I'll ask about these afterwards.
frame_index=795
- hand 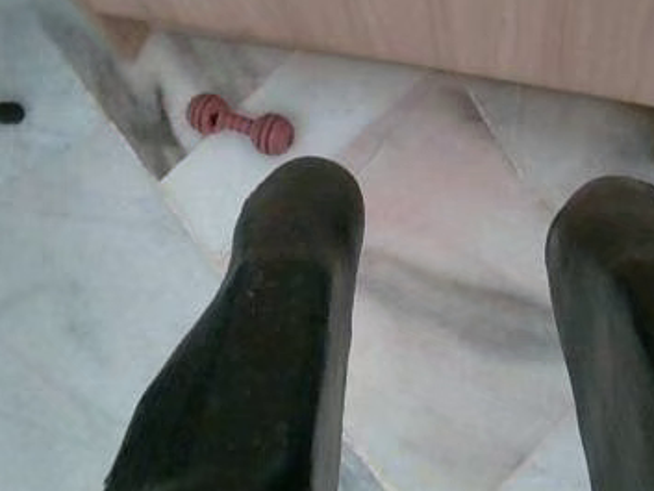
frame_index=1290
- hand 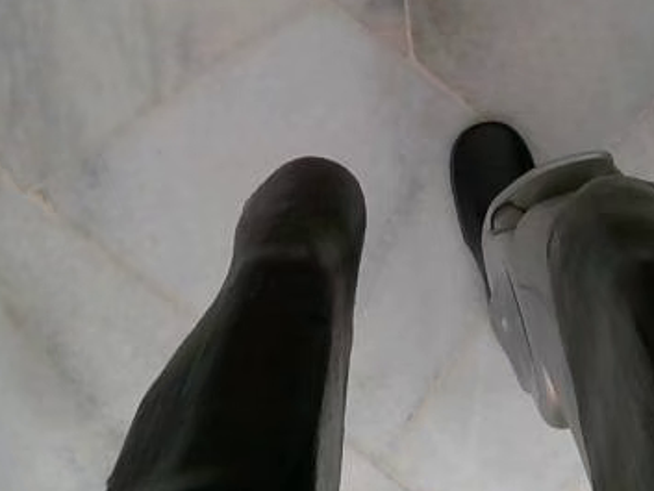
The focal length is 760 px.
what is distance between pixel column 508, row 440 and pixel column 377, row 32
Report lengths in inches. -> about 14.2 inches
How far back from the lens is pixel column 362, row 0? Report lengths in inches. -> about 23.8 inches
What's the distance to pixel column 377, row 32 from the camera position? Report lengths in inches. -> about 23.9 inches
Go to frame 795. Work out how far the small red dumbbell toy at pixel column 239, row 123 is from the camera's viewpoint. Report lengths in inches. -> about 29.6 inches
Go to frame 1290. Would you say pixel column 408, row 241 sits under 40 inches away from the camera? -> yes
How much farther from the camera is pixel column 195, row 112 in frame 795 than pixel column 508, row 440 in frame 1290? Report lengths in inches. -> 4.5 inches
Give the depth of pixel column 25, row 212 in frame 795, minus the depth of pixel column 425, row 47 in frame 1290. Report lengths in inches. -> 7.3 inches
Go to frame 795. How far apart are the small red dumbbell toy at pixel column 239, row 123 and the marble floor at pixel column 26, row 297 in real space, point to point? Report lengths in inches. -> about 10.2 inches
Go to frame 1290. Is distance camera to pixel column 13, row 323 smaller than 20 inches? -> no
